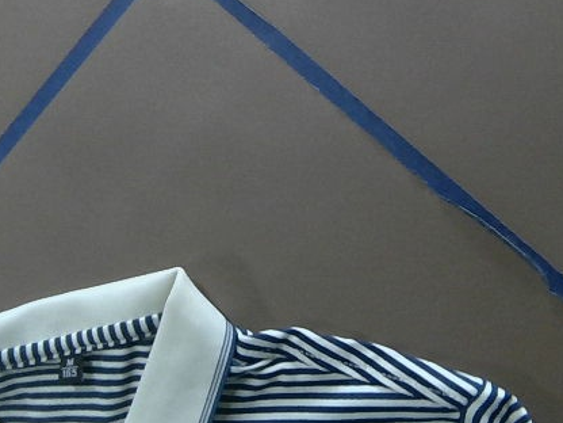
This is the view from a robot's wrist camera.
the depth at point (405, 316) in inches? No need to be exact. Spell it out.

Twelve inches.

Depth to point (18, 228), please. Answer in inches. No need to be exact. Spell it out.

Thirteen inches.

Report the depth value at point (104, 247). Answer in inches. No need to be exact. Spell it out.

Thirteen inches.

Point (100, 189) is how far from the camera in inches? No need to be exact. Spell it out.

Thirteen inches.

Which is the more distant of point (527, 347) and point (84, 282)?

Point (84, 282).

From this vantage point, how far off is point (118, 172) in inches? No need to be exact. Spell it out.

Thirteen inches.

